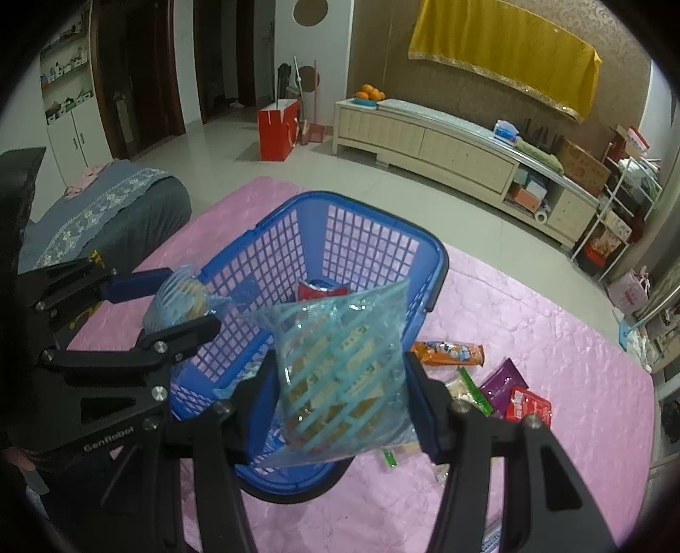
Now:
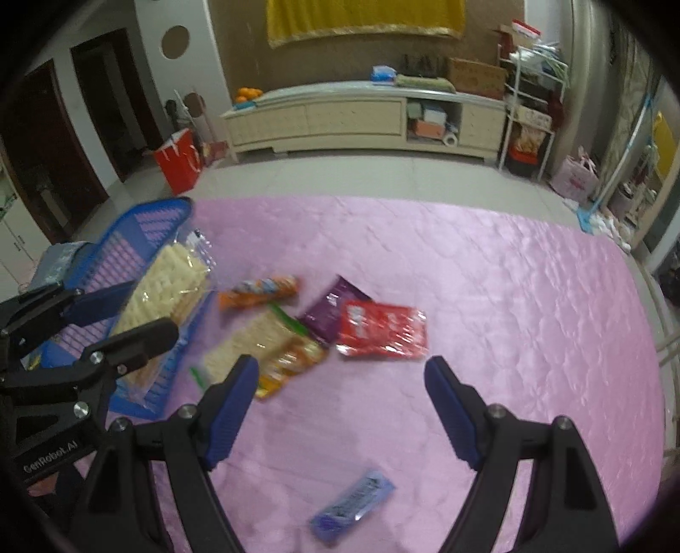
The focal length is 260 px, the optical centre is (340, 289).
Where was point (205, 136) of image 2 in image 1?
[308, 113]
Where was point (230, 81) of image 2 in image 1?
[353, 71]
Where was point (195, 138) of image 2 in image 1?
[298, 111]
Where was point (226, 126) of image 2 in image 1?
[338, 115]
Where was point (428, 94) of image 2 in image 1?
[538, 167]
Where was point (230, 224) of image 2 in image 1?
hidden
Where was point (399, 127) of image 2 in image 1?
[502, 187]
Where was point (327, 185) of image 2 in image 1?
[424, 216]
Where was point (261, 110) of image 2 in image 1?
[380, 115]
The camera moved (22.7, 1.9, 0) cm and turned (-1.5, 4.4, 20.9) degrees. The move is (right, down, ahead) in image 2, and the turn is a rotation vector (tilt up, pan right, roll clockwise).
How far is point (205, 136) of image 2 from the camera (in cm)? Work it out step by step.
In image 1: (308, 113)
Lens distortion: too large to triangulate
Depth by eye ≈ 162.9 cm
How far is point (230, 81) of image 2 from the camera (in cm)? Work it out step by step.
In image 1: (353, 71)
Lens distortion: too large to triangulate
Depth by eye ≈ 132.0 cm
